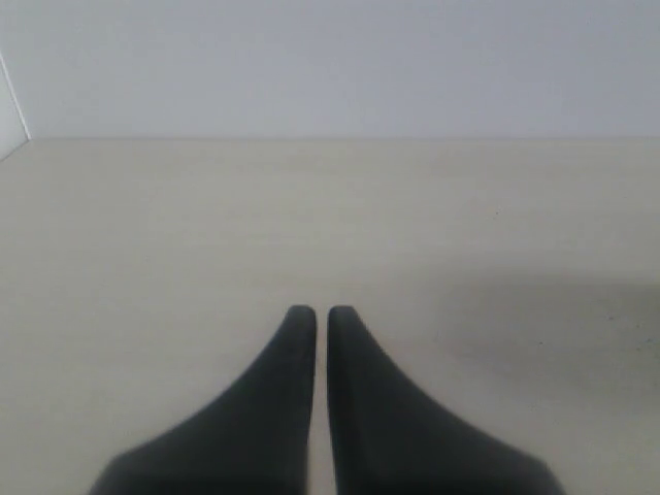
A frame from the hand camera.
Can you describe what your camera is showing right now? I see my two dark gripper fingers over a mostly bare, pale beige surface with a few small dark specks, a soft shadow on the right and a plain pale wall behind it.
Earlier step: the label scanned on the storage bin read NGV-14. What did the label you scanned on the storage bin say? It said NGV-14.
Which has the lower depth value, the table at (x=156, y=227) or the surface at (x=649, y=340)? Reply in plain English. Pretty sure it's the surface at (x=649, y=340).
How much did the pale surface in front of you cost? I can't tell that from the photo.
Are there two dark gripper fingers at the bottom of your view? Yes, there are two.
